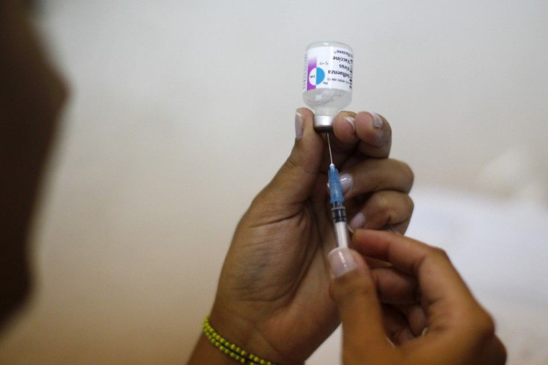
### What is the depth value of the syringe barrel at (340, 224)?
approximately 7.8in

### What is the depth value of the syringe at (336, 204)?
approximately 8.1in

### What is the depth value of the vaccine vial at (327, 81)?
approximately 7.8in

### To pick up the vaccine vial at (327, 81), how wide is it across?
approximately 0.9in

